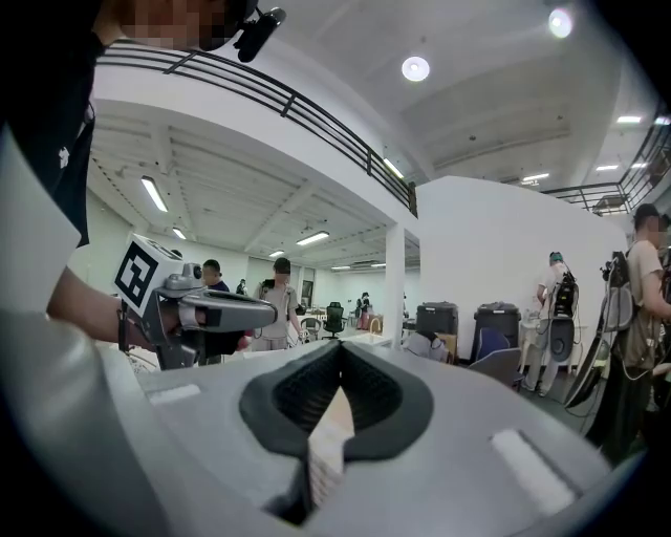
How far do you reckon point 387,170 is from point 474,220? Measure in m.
~1.932 metres
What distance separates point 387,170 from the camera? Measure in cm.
~289.3 centimetres
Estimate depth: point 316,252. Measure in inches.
~197.2 inches
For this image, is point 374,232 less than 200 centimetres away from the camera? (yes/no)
No
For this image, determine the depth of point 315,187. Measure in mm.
~1844 millimetres
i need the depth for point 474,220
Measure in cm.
~228.1 centimetres
